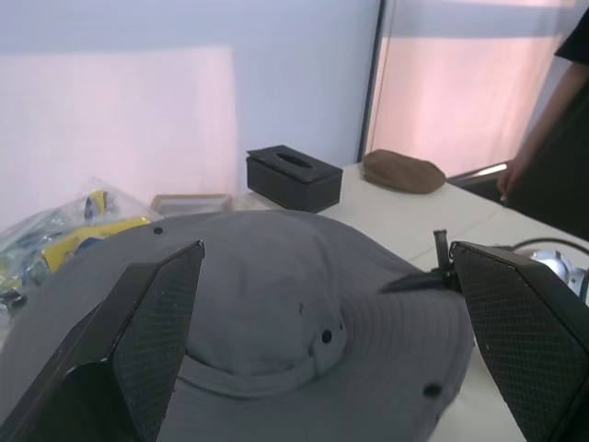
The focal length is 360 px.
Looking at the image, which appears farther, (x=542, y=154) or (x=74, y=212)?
(x=542, y=154)

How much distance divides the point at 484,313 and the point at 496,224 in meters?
0.774

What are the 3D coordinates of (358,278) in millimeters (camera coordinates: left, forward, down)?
(-62, 353, 55)

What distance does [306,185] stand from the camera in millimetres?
680

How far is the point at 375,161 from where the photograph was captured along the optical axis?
89.0 centimetres

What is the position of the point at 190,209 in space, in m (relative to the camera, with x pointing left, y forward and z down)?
(0.188, 0.655, -0.023)

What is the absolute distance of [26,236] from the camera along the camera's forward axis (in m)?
0.458

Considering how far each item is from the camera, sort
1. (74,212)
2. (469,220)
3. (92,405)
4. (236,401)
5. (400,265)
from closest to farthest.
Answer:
1. (92,405)
2. (236,401)
3. (400,265)
4. (74,212)
5. (469,220)

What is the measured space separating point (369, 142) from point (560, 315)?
3.449 ft

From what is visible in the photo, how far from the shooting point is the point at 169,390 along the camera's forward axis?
0.260ft

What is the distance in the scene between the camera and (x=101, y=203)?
1.810 feet

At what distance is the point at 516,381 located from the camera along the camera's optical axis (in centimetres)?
7.6

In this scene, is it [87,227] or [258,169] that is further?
[258,169]

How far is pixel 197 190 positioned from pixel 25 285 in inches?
16.25

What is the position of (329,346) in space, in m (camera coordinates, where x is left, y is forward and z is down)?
(-0.027, 0.287, 0.099)

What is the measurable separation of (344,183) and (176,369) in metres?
0.794

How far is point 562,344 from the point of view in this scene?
63 millimetres

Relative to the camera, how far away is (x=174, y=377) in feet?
0.273

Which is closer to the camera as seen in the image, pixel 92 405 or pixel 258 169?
pixel 92 405

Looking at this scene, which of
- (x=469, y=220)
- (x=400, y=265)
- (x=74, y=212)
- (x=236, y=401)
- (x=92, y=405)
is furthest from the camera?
(x=469, y=220)

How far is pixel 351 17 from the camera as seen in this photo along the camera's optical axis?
2.823ft

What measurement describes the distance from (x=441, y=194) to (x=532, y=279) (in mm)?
833
